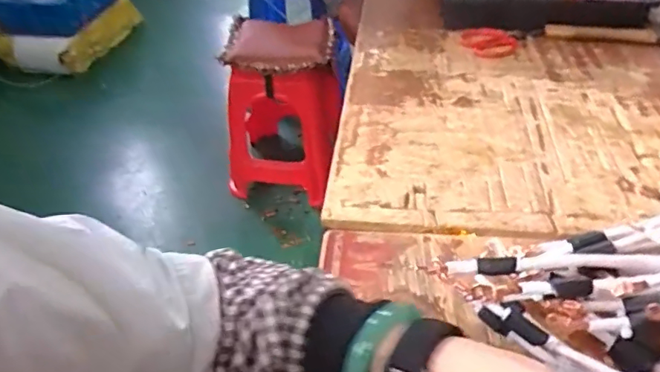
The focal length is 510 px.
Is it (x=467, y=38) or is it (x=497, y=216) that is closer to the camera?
(x=497, y=216)

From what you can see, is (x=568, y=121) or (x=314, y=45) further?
(x=314, y=45)

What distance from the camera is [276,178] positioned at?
5.547ft

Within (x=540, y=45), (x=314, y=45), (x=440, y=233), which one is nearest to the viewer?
(x=440, y=233)

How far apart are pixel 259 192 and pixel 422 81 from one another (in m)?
1.055

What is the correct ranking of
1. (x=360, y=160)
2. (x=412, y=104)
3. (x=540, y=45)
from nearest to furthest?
(x=360, y=160), (x=412, y=104), (x=540, y=45)

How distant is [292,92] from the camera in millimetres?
1509

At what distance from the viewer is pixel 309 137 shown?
5.405 ft

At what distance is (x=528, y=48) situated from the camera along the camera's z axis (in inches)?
33.77

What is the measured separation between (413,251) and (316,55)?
3.420 ft

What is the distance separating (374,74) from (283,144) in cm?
126.5

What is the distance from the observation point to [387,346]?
10.54 inches

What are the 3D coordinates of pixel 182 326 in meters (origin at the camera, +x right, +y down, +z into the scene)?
(-0.081, 0.077, 0.280)

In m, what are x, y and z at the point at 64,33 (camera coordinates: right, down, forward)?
(-1.331, -0.761, 2.562)

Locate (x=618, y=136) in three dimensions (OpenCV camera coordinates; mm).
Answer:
(370, -63, 655)

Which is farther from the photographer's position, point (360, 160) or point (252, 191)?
point (252, 191)

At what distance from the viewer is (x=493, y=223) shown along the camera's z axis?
1.773 ft

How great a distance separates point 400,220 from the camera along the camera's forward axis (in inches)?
21.75

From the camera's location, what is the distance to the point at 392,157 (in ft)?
2.094

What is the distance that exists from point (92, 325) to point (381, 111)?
1.740 ft

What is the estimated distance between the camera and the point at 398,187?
590 millimetres

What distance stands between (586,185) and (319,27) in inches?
44.37

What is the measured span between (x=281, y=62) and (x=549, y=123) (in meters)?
0.975
